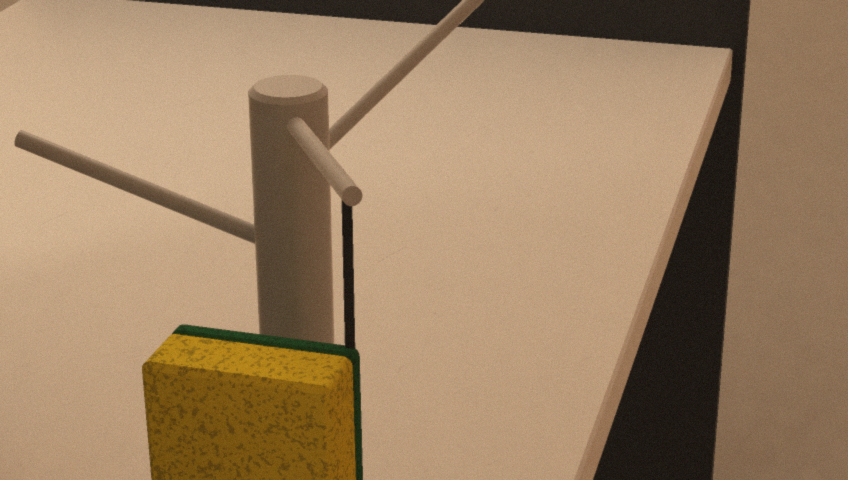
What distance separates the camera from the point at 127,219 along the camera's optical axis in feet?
3.713

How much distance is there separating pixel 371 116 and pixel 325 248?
701 millimetres

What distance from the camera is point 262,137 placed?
59.3cm

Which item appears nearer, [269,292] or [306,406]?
[306,406]

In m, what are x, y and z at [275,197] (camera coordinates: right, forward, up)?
(-0.052, 0.600, 0.015)

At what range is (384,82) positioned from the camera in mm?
628

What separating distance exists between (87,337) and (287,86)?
1.389ft

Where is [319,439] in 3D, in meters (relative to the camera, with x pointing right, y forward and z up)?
(-0.031, 0.514, -0.059)

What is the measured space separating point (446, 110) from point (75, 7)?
433 mm

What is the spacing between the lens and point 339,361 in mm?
522

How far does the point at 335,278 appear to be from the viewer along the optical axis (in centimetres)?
105.0

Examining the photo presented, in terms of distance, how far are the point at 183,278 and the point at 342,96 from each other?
0.339m

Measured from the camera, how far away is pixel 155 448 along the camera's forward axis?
533mm

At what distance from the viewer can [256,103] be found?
0.590 m

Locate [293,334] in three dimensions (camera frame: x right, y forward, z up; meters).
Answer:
(-0.047, 0.621, -0.034)

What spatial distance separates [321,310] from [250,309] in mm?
395

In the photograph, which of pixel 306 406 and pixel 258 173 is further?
pixel 258 173

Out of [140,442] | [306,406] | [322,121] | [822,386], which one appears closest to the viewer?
[306,406]

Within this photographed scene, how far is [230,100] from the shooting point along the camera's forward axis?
1342 mm

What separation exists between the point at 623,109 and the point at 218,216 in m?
0.740

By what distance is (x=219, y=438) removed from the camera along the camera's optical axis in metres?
0.525

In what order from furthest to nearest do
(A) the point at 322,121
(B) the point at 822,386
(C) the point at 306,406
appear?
(B) the point at 822,386, (A) the point at 322,121, (C) the point at 306,406
